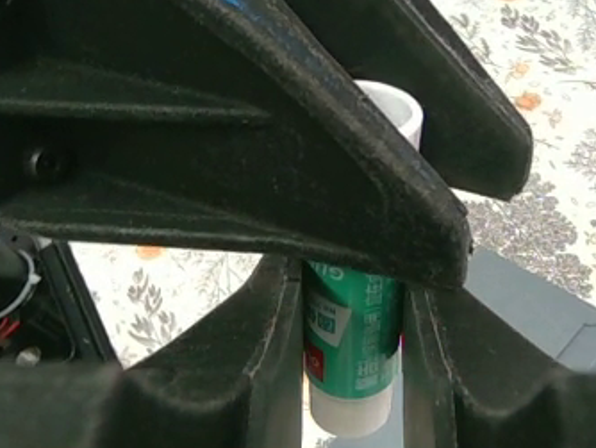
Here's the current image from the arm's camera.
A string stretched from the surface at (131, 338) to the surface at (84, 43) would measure nineteen inches.
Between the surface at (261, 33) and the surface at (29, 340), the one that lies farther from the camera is the surface at (29, 340).
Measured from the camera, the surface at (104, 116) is four inches away.
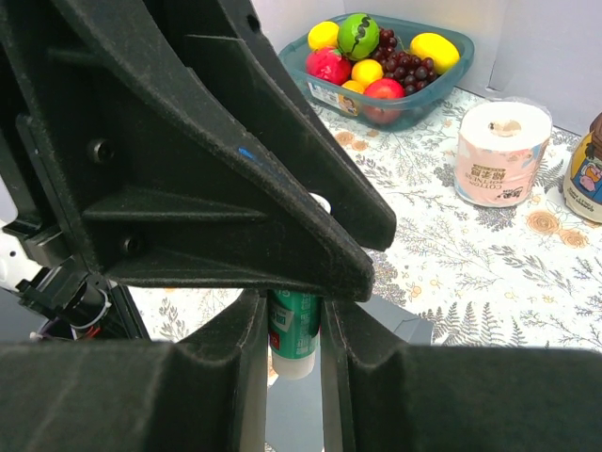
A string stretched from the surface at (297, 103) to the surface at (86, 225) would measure three inches.
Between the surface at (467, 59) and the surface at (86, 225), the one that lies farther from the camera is the surface at (467, 59).
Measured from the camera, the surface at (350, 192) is five inches away.
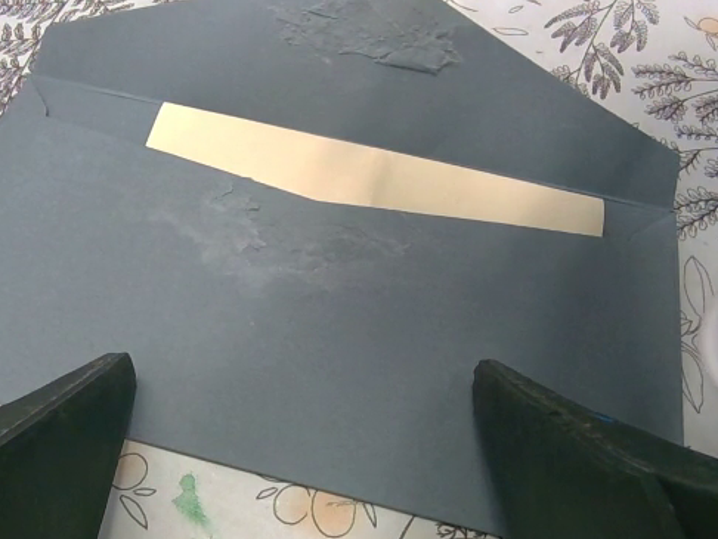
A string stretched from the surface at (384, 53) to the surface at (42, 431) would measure six inches.
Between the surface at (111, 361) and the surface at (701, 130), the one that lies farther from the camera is the surface at (701, 130).
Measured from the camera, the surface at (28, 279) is six inches away.
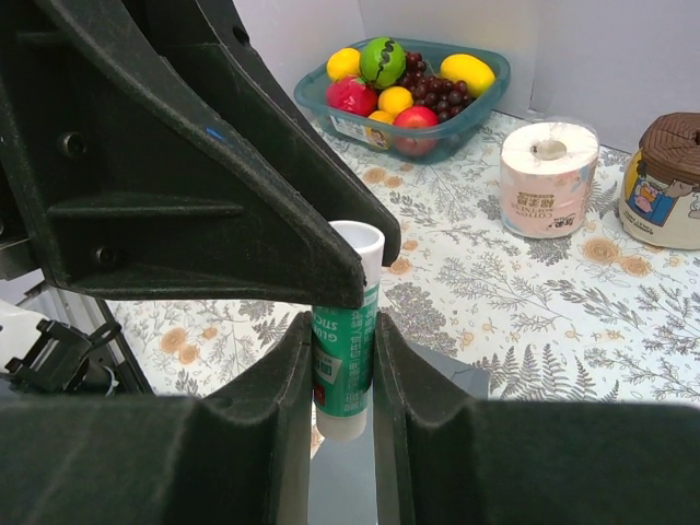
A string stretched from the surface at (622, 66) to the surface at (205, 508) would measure twenty-nine inches.
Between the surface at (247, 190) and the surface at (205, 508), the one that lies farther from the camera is the surface at (247, 190).
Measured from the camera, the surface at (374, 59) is twenty-eight inches away.
